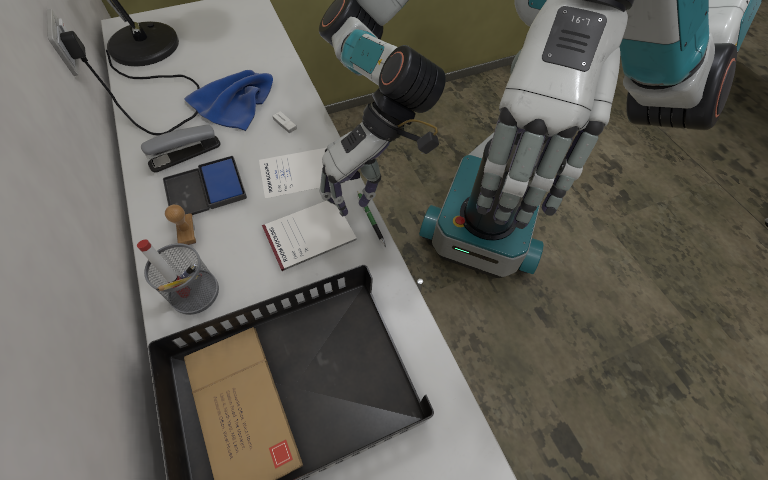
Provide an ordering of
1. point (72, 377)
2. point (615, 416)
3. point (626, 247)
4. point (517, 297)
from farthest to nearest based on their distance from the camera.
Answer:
point (626, 247) > point (517, 297) > point (615, 416) > point (72, 377)

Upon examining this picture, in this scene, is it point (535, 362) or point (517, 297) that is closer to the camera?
point (535, 362)

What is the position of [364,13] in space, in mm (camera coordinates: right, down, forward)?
(-36, -422, 790)

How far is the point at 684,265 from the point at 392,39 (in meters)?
1.493

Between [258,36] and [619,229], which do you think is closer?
[258,36]

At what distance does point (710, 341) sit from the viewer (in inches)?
57.83

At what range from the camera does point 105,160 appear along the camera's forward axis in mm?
835

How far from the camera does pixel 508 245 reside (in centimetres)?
139.8

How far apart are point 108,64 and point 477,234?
113.6 cm

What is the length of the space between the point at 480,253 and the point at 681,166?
117.2 centimetres

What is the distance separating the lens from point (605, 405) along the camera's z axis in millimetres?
1349

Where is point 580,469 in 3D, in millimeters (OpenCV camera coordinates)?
(581, 679, 1253)

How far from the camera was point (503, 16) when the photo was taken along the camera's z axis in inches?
78.07

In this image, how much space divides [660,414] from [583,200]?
2.768 feet

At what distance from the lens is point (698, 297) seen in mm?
1556

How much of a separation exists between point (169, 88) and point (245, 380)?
743mm

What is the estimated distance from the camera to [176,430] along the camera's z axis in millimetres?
600

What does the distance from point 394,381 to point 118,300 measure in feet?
1.484

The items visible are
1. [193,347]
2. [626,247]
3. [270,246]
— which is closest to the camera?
[193,347]

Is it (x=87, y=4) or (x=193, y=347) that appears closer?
(x=193, y=347)

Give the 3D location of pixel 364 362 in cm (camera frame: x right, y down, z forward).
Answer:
(-3.1, 19.4, 67.3)

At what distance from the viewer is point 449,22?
1.888 metres

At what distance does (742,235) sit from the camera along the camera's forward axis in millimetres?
1706
